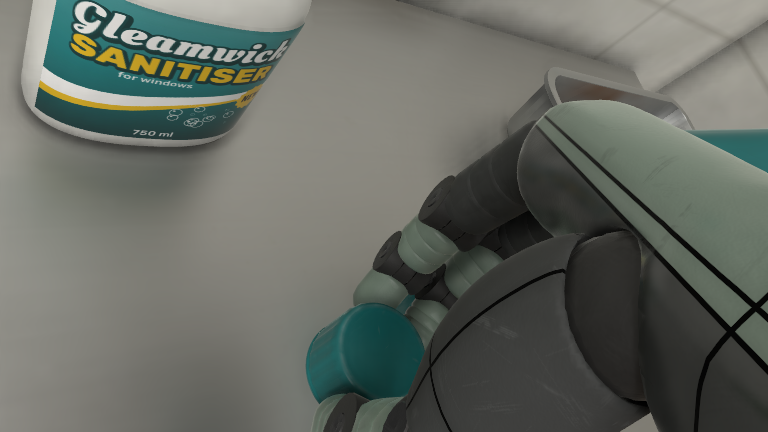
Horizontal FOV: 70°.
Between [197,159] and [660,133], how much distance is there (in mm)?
254

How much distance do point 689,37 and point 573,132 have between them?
758 millimetres

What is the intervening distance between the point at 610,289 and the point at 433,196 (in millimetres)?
114

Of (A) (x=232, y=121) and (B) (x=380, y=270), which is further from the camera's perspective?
(A) (x=232, y=121)

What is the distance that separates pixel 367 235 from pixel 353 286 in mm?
39

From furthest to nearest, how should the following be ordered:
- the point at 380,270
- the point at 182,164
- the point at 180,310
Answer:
1. the point at 182,164
2. the point at 180,310
3. the point at 380,270

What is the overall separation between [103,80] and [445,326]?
0.199 metres

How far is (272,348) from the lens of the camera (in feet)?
0.924

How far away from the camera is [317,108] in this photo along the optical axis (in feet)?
1.238

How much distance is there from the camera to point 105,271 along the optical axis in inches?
9.88

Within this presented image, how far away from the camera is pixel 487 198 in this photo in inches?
6.64

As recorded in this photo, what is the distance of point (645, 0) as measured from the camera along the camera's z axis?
0.626 m

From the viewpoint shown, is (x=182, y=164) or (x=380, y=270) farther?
(x=182, y=164)

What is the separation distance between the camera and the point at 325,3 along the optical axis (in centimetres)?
43.4

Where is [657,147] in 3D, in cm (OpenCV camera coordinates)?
(5.0, -1.3, 10.0)

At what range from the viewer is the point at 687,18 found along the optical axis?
0.694 m

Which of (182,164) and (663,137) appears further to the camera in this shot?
(182,164)

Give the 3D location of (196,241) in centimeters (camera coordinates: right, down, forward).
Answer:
(-9.7, 1.3, 28.3)

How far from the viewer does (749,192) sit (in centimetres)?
7.8

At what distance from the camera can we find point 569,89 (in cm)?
50.4

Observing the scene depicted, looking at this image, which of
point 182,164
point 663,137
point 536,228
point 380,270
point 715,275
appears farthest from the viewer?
point 182,164

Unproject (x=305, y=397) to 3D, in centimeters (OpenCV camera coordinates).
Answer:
(-4.0, 9.3, 28.1)

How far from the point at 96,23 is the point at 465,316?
0.187 m
